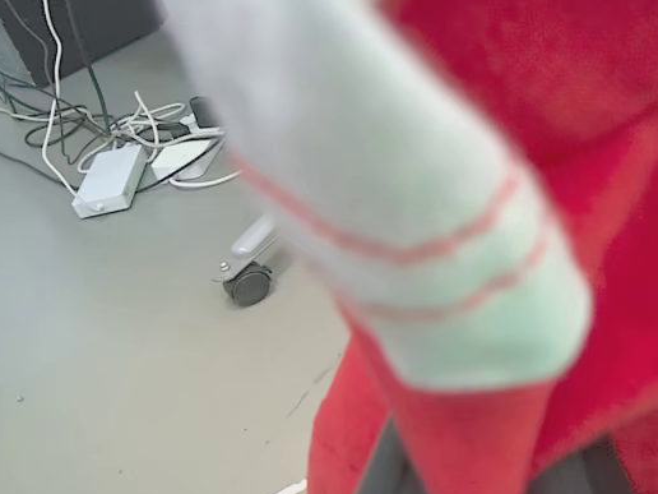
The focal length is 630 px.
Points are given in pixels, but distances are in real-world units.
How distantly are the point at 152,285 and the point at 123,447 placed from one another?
0.986 ft

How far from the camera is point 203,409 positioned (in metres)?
0.814

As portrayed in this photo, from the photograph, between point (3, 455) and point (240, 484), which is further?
point (3, 455)

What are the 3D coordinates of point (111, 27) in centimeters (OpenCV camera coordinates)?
(-60.4, -62.8, 198.6)

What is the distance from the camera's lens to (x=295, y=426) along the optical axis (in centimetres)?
75.1

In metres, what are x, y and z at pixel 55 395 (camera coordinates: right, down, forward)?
(-0.339, 0.189, 0.907)

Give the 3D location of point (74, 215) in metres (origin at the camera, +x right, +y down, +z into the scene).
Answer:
(-0.444, -0.058, 1.274)

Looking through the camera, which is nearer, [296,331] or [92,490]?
[92,490]

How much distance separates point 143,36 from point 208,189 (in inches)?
41.42

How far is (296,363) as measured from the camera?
83.3cm

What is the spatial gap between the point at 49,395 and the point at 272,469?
1.157 feet

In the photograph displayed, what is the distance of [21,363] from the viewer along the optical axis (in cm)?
97.7

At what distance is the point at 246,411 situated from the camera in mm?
790

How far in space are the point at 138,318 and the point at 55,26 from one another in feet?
3.427

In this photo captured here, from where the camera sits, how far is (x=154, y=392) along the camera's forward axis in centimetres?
85.9

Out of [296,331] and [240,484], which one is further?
[296,331]

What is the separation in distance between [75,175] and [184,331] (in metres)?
0.602

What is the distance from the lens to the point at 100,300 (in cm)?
104.7

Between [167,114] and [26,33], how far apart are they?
429mm

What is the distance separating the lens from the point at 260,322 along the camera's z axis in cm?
91.2

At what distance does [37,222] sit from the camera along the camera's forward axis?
1.289 metres
